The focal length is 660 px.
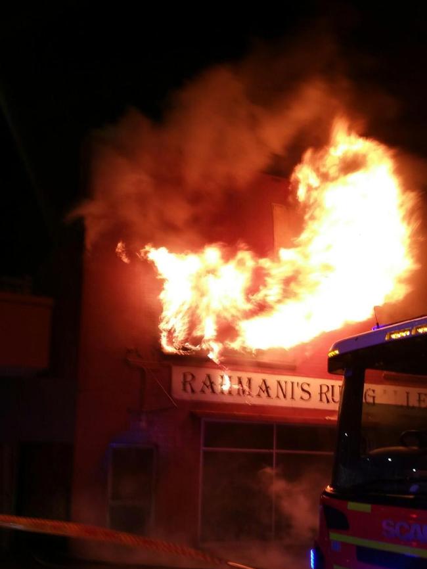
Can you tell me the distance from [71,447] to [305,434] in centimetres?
405

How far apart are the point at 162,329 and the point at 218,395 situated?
1415 millimetres

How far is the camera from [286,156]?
11.0 m

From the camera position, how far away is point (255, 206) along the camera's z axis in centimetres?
1148

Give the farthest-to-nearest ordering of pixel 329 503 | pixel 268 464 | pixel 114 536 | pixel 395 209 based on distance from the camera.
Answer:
pixel 268 464 > pixel 395 209 > pixel 114 536 > pixel 329 503

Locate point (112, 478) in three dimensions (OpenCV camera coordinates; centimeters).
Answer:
(-150, 287, 972)

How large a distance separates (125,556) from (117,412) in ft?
6.72

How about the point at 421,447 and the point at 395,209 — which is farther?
the point at 395,209

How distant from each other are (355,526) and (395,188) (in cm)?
640

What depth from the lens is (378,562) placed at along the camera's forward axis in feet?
12.3

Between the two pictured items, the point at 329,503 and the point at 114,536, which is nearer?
the point at 329,503

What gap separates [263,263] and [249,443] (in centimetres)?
299

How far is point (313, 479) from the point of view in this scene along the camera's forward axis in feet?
37.1

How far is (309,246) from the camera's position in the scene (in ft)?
33.4

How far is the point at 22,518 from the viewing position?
8.20 meters

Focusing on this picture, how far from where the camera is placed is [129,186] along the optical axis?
33.4ft

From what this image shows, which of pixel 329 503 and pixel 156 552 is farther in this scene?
pixel 156 552

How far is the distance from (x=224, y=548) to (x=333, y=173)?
601 cm

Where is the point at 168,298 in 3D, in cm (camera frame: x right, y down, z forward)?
(-72, 22, 1047)

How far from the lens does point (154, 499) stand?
9953 millimetres

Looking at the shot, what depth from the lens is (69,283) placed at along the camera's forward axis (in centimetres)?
1062

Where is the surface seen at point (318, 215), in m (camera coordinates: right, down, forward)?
(1.63, -1.08, 10.24)

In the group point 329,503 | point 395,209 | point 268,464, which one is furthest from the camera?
point 268,464
